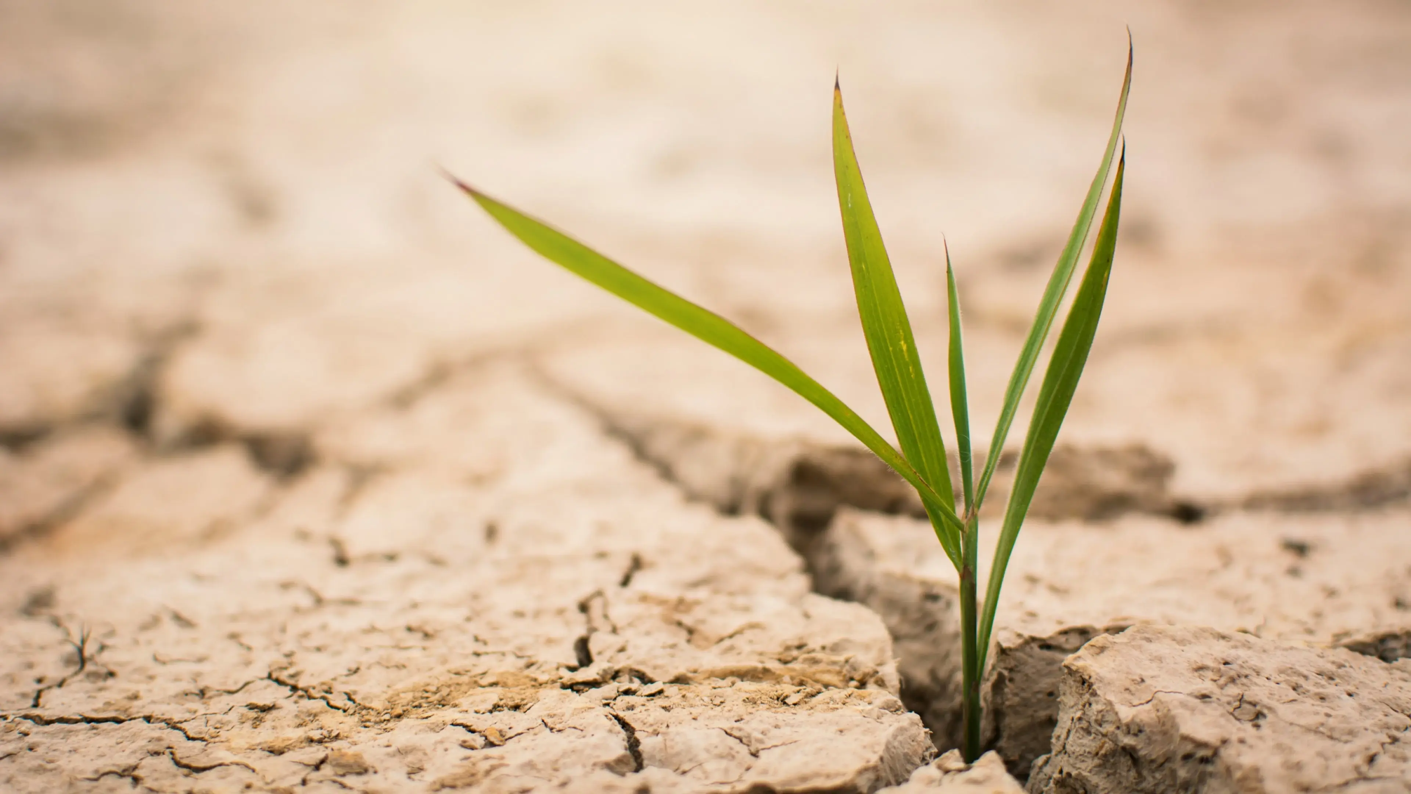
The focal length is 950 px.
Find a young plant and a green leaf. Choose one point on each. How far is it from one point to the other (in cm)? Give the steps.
Young plant: pixel (910, 375), depth ≈ 15.6 cm
Green leaf: pixel (1056, 393), depth ≈ 15.7 cm
Gap in the image plane ≈ 2.4 cm
Depth gap = 15.7 - 15.6 = 0.1 cm
Straight-line distance = √(gap in the image plane² + depth gap²) = √(2.4² + 0.1²) = 2.4 cm
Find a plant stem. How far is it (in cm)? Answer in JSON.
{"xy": [970, 643], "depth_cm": 16.6}
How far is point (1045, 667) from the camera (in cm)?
18.3
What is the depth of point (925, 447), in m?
0.158
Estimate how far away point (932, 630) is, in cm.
20.9
